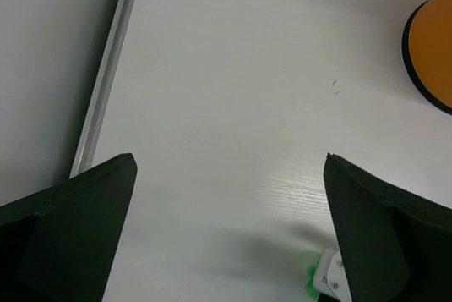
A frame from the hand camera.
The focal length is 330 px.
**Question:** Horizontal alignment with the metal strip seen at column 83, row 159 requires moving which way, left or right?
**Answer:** left

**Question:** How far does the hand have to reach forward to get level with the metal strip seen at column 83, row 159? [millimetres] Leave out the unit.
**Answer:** 190

